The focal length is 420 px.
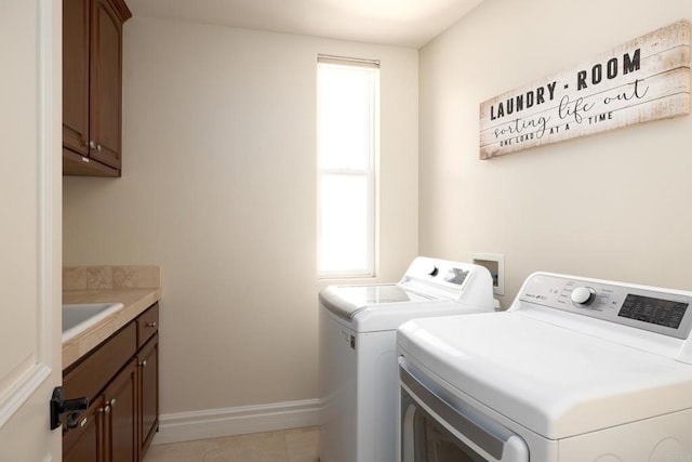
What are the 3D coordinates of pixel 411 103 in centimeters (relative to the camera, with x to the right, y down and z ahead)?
(45, -88, 289)

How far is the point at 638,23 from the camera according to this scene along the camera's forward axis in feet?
4.66

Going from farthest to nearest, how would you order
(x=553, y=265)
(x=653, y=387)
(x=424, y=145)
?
(x=424, y=145) > (x=553, y=265) > (x=653, y=387)

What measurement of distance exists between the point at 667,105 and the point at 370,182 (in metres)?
1.79

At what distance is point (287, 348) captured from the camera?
8.74ft

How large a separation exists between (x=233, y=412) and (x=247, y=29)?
2.35 meters

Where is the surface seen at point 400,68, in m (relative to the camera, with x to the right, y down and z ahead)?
(0.37, -1.11, 2.86)

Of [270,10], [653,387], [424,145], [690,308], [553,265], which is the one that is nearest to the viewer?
[653,387]

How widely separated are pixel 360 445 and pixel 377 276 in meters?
1.38

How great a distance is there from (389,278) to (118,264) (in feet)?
5.50

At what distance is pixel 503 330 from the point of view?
1269 millimetres

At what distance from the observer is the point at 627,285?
123 cm

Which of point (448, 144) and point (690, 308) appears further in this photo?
point (448, 144)

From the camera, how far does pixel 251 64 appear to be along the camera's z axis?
2588 mm

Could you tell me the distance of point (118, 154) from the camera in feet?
7.58

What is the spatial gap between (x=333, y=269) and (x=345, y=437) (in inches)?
50.3

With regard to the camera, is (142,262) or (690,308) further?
(142,262)

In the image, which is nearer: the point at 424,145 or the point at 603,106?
the point at 603,106

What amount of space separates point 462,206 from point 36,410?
2.13 meters

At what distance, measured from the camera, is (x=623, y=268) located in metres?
1.48

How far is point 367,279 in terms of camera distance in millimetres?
2838

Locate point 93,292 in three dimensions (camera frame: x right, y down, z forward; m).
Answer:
(-1.37, 0.33, 2.26)

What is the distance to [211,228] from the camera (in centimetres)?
254
